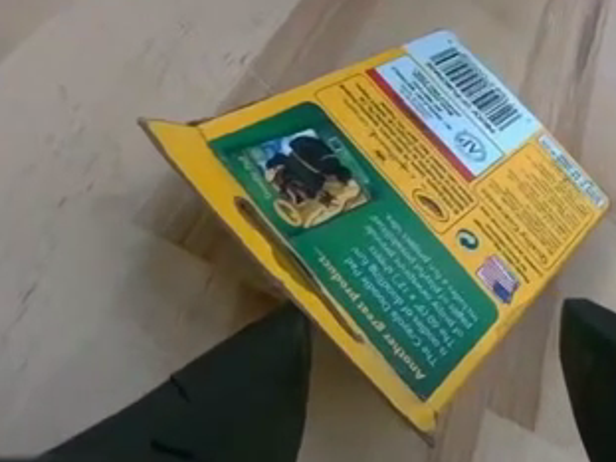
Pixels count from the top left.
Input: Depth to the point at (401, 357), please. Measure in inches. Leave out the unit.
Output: 5.0
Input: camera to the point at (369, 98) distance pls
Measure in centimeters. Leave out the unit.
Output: 15.5
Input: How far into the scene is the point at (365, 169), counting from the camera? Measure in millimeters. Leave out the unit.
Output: 144
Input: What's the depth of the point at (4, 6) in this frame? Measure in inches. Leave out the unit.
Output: 6.0
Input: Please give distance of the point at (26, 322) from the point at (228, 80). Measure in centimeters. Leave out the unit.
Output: 7.4
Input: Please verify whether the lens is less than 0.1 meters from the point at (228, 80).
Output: no
